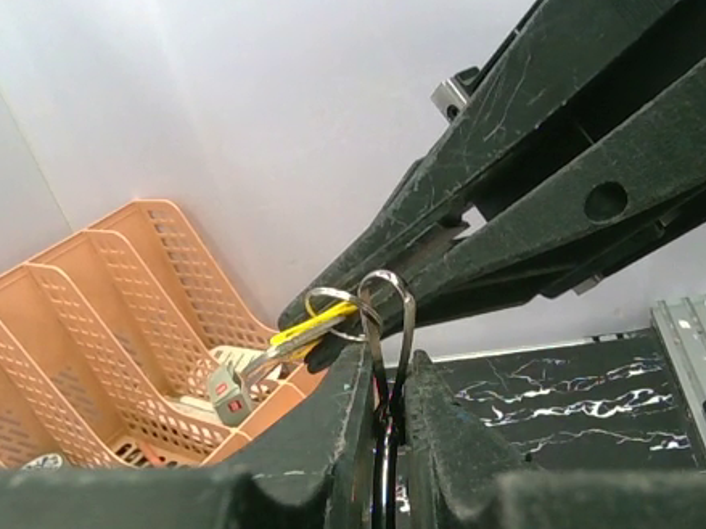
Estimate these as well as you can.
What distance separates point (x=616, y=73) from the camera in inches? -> about 5.3 inches
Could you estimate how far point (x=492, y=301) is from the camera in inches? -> about 6.8 inches
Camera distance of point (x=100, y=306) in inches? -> about 31.5 inches
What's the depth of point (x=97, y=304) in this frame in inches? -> about 31.3 inches
